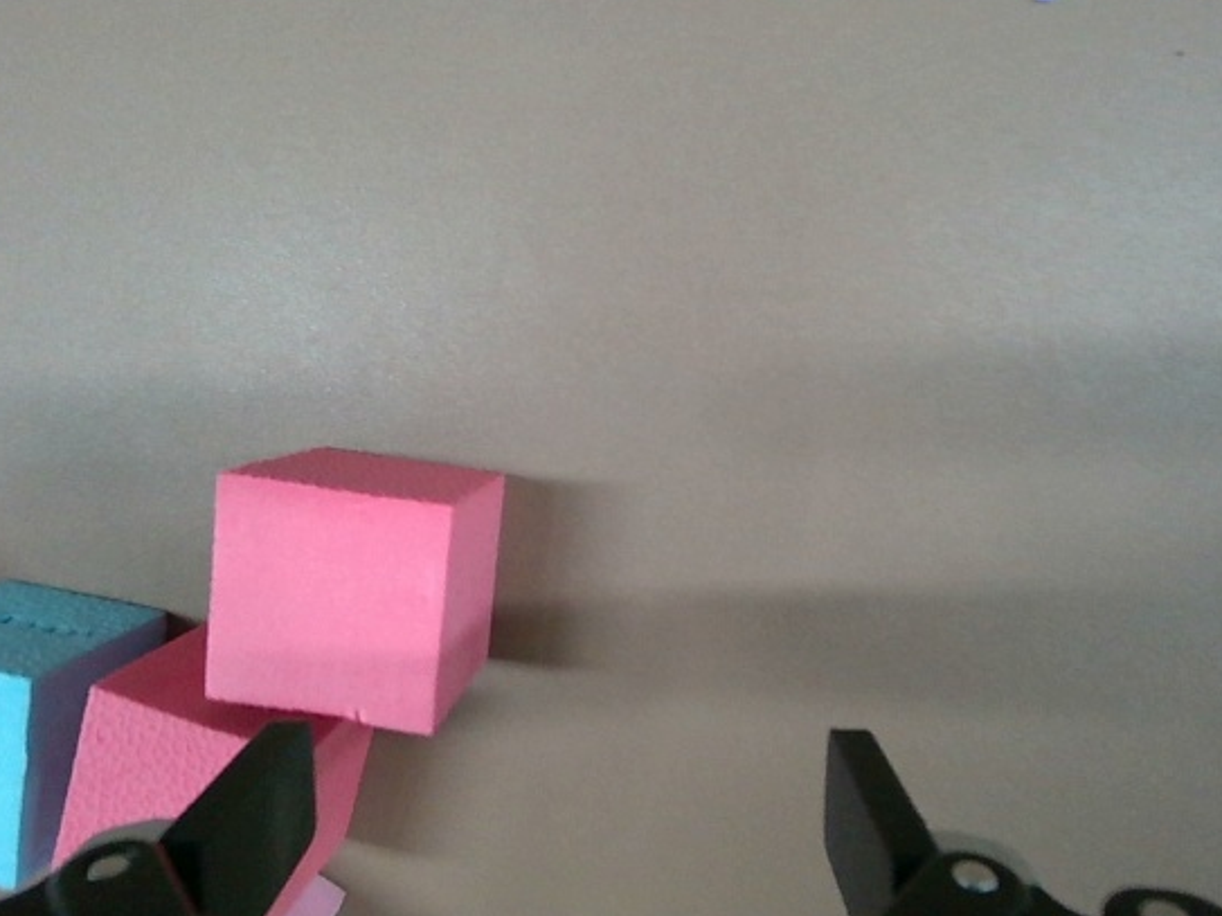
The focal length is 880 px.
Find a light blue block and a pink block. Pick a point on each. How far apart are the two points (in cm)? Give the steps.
Light blue block: at (1, 660), depth ≈ 23.4 cm
Pink block: at (352, 602), depth ≈ 21.5 cm
Difference across the image ≈ 10.4 cm
Depth difference = 23.4 - 21.5 = 1.9 cm
Distance = sqrt(difference across the image^2 + depth difference^2) = sqrt(10.4^2 + 1.9^2) = 10.6 cm
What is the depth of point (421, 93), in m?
0.257
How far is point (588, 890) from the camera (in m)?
0.281
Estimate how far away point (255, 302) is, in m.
0.269
